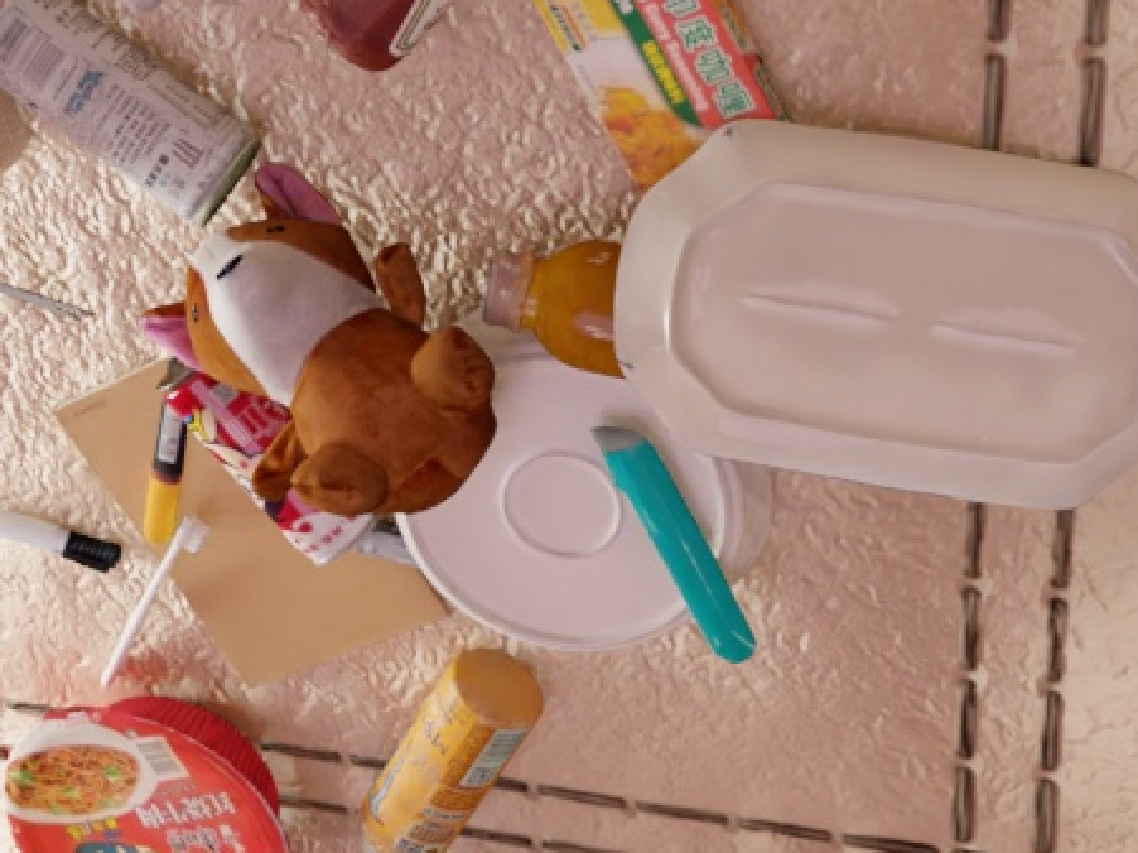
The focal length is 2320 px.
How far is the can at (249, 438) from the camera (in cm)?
125.6
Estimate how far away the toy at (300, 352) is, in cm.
115.4
